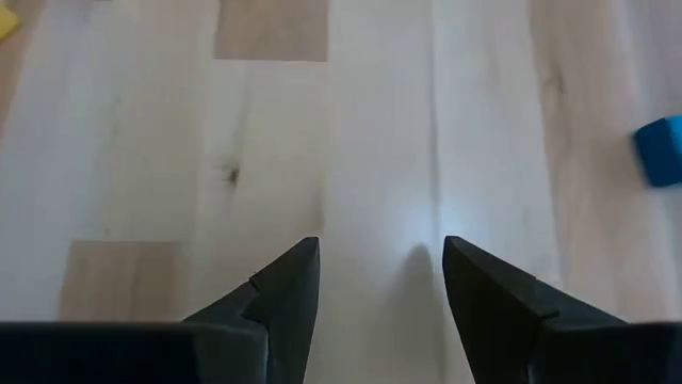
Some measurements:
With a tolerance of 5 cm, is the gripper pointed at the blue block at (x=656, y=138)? No
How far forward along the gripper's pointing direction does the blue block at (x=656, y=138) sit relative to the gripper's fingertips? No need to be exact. 3 cm.
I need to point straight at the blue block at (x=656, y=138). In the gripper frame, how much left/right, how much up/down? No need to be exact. 11 cm to the right / 3 cm up.
